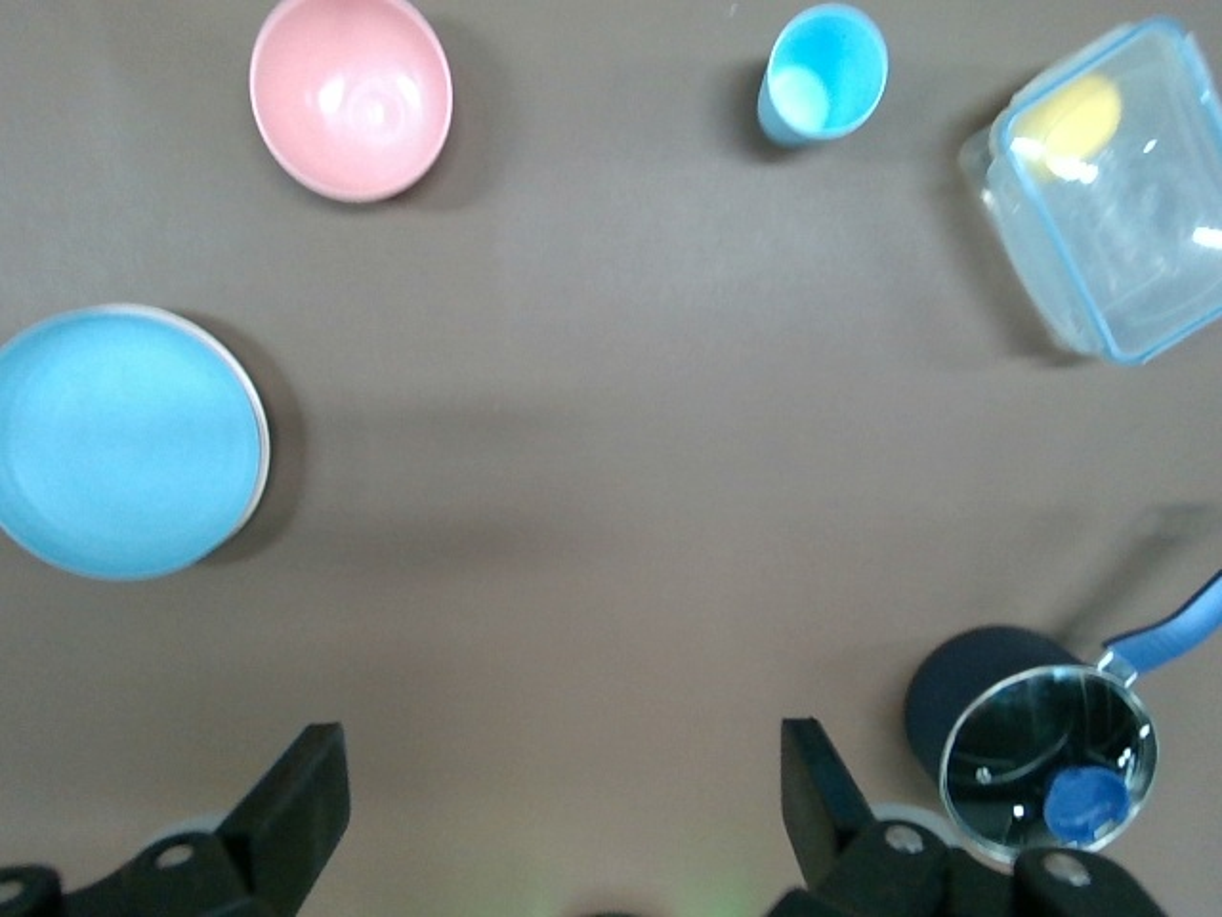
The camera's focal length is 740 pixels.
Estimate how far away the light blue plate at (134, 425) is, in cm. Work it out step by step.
Actual size ≈ 20.7 cm
Edges: (134, 306), (134, 577)
Size in the image = 577 − 306 = 271 px
Distance = focal length × actual size / size in the image = 740 × 20.7 / 271 = 56.5 cm
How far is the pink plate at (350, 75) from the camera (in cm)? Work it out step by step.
Actual size ≈ 13.2 cm
Edges: (252, 101), (451, 101)
Size in the image = 451 − 252 = 199 px
Distance = focal length × actual size / size in the image = 740 × 13.2 / 199 = 49.1 cm
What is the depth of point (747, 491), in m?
0.61
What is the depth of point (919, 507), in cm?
61.5
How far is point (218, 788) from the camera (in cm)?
65.2
